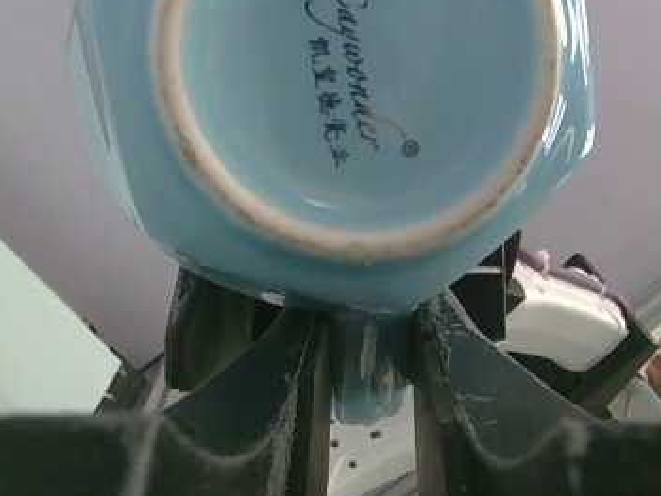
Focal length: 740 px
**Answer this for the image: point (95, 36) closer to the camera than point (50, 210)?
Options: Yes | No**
Yes

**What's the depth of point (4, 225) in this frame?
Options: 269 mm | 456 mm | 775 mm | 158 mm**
775 mm

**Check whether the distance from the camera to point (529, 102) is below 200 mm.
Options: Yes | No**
Yes

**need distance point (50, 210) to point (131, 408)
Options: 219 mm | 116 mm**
219 mm

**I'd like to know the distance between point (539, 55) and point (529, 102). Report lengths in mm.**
6 mm

